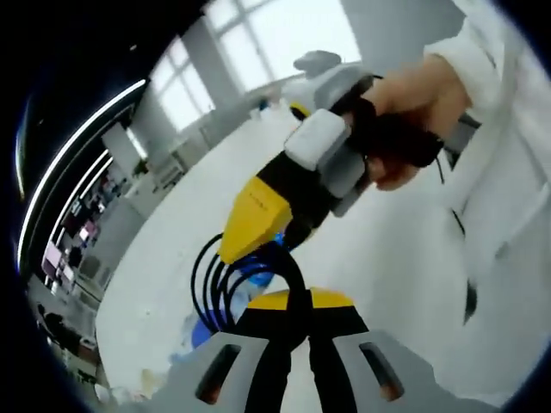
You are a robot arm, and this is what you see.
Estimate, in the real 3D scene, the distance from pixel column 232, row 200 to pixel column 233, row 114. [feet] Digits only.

8.3

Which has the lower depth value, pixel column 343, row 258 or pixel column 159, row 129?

pixel column 343, row 258

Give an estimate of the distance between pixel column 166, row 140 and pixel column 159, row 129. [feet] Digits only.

1.3

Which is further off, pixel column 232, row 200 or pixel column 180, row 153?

pixel column 180, row 153

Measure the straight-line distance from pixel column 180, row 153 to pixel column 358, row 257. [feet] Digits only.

10.7

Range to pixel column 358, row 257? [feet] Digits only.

0.9

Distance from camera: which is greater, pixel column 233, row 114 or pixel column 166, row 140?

pixel column 166, row 140

